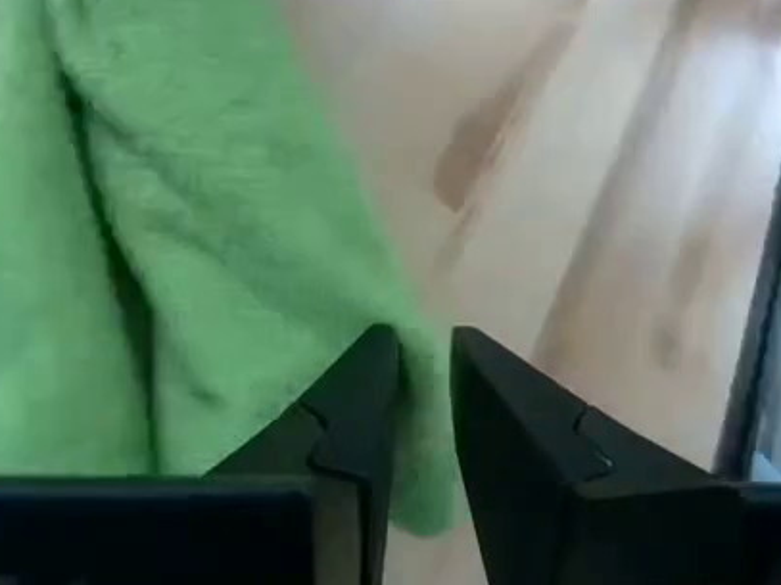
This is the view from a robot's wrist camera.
Compared with the jaws, the green towel at x=33, y=89 is off to the left.
In the tool frame, the green towel at x=33, y=89's up/down displacement from the approach line is 4.3 centimeters up.
Depth-wise, along the approach, the green towel at x=33, y=89 lies in front of the fingers by 3.0 centimeters.
